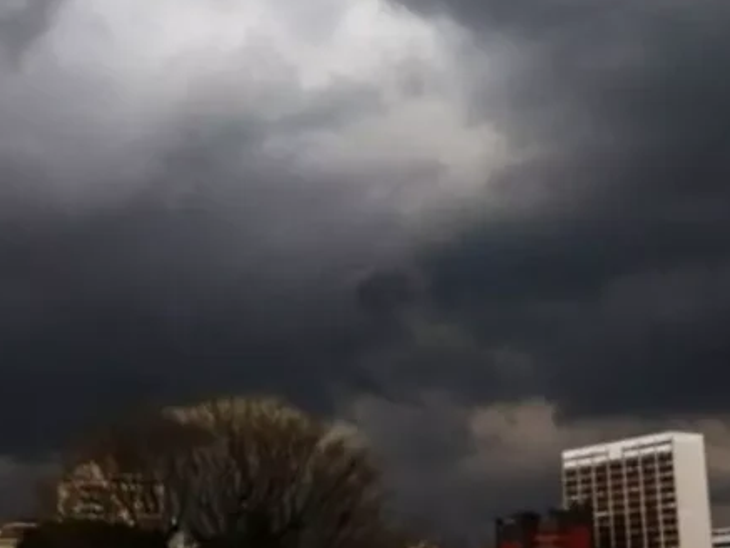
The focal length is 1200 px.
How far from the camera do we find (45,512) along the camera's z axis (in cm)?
4419

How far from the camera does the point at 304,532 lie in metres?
43.1

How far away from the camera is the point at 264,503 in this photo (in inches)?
1693

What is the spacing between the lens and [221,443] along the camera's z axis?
43.9 metres

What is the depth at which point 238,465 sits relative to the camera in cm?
4367

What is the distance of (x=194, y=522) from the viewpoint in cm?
4269

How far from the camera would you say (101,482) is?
144 ft

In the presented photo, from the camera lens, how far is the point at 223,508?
43.0 meters

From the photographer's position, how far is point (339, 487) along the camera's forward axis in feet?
145

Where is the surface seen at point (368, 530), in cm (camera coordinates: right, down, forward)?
(13, 933, 4405)

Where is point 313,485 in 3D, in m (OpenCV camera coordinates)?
(-1.87, 7.66, 43.83)

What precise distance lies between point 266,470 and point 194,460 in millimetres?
2607

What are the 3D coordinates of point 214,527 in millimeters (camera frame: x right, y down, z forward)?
(-5274, 8890, 42650)
